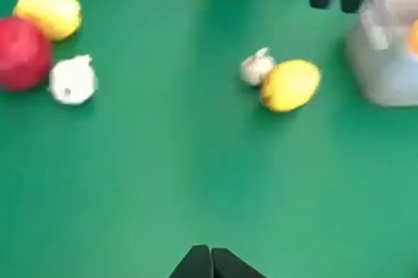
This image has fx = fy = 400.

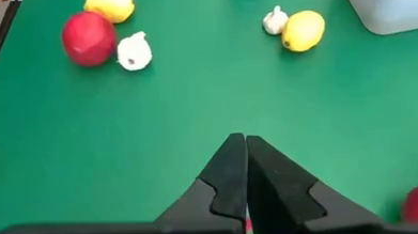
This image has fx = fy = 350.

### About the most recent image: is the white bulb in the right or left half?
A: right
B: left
B: left

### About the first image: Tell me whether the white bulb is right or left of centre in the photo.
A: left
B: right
A: left

